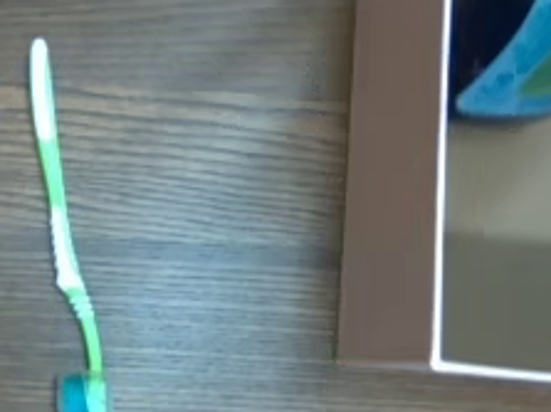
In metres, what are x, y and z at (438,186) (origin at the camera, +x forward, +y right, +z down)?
(0.299, 0.057, -0.007)

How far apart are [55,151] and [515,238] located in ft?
0.75

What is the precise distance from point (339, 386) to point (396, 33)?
0.529ft

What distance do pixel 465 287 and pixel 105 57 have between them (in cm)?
20.7

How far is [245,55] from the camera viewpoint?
40.0 centimetres

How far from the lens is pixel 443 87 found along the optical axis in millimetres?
306

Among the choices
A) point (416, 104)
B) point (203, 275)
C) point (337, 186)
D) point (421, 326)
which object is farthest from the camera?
point (337, 186)

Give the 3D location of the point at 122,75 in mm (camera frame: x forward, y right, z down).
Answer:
(382, -74, -62)

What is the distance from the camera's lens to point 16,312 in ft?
1.15

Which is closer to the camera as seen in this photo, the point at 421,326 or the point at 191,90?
the point at 421,326

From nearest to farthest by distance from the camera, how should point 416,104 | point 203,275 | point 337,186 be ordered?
point 416,104, point 203,275, point 337,186

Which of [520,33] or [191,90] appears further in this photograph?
[191,90]

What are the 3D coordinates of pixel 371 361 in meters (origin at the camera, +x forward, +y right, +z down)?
(0.343, 0.040, 0.066)

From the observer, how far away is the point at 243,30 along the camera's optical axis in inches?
15.82

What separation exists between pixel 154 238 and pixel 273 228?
5.7 cm

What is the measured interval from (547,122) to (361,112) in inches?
4.14

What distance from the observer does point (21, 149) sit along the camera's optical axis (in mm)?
363

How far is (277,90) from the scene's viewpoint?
40.0cm

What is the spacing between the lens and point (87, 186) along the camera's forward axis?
36.8 centimetres

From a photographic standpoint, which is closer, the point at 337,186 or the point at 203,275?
the point at 203,275

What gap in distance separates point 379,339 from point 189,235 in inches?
3.95

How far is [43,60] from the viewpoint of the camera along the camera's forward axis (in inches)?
14.51

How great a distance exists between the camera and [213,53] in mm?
396
